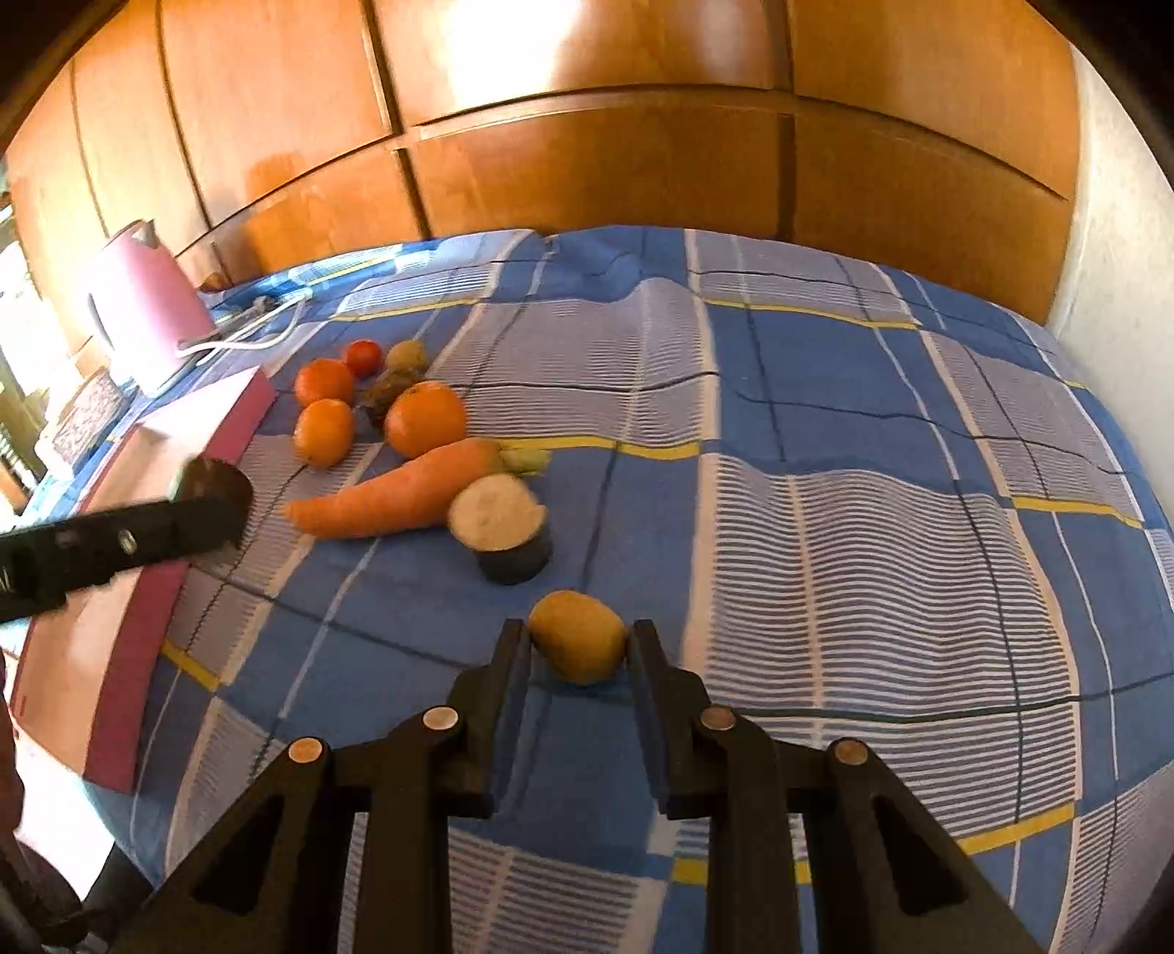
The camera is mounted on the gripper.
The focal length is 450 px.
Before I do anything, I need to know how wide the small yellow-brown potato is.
About 29 millimeters, judging by the image.

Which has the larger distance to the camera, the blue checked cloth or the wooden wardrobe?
The wooden wardrobe is the more distant one.

